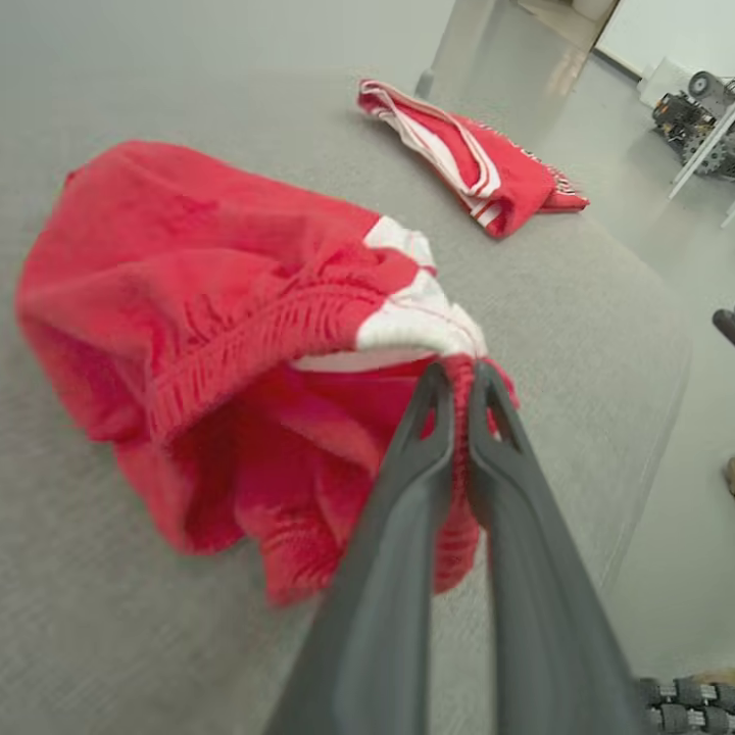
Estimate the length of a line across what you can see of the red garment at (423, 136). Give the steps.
Actual size ≈ 20.0 cm
Edge pixels: (359, 95), (540, 213)
Apparent size = √((540 - 359)² + (213 - 95)²) = 216 px
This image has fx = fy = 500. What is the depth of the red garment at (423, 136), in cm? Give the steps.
Distance = focal length × actual size / apparent size = 500 × 20.0 / 216 = 46.3 cm
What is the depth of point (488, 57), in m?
2.844
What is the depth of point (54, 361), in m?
0.162
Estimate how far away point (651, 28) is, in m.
3.786
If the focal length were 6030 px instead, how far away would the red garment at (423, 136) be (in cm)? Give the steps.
Distance = focal length × actual size / apparent size = 6030 × 20.0 / 216 = 558.3 cm
